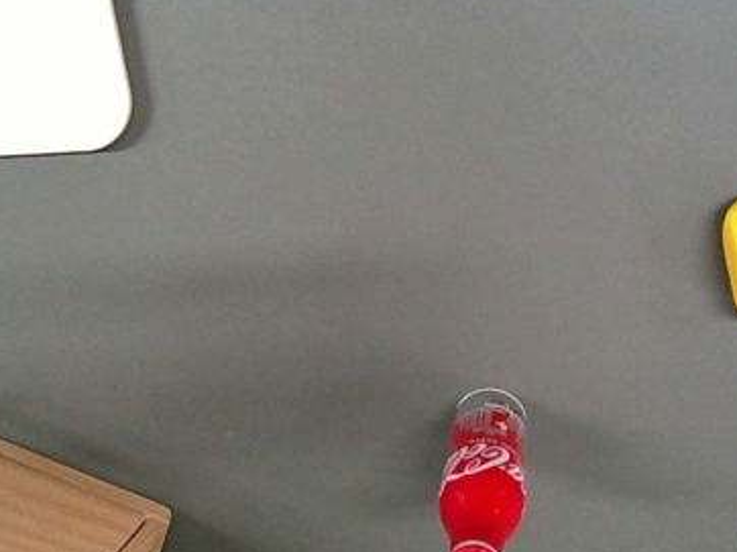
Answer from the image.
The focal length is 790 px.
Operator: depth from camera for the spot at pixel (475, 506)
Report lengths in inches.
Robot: 16.7 in.
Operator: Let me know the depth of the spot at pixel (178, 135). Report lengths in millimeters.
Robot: 540 mm.
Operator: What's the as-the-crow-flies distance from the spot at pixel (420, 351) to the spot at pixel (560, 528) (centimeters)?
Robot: 17.5 cm.
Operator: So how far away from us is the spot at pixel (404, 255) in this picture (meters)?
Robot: 0.532 m.
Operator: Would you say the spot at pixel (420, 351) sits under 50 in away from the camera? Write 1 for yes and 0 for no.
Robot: 1
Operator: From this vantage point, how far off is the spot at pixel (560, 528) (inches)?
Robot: 22.3 in.
